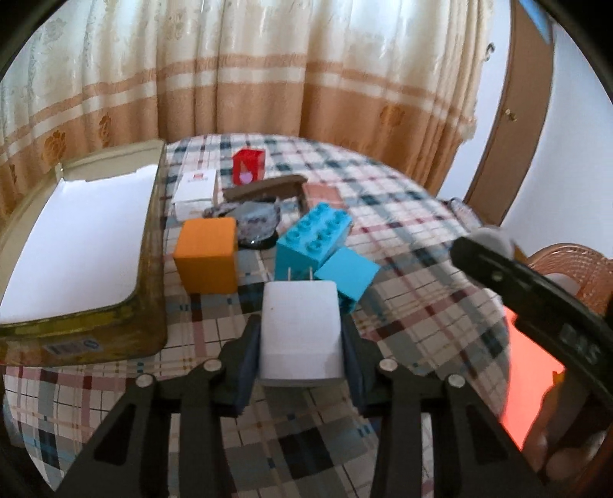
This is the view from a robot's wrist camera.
[request] Is the surface at <500, 254> in front of the tin at <151, 268>, as seen from the camera?
A. Yes B. No
[reply] A. Yes
[request] Order the surface at <315, 148> and the white charger at <301, 330> by distance to the camera: which is closest?
A. the surface at <315, 148> B. the white charger at <301, 330>
[reply] B. the white charger at <301, 330>
[request] Report the depth value at the surface at <389, 294>.
A. 7 inches B. 4 inches
[reply] A. 7 inches
[request] Find the depth of the surface at <302, 229>.
A. 9 inches B. 6 inches
[reply] B. 6 inches
[request] What depth would a depth sensor at the camera report for the surface at <363, 243>?
A. 1 inch B. 2 inches C. 9 inches D. 4 inches
[reply] C. 9 inches
[request] Tell me how far into the scene the surface at <370, 126> sits, measured from the camera.
A. 9 inches B. 5 inches C. 14 inches D. 23 inches
[reply] D. 23 inches
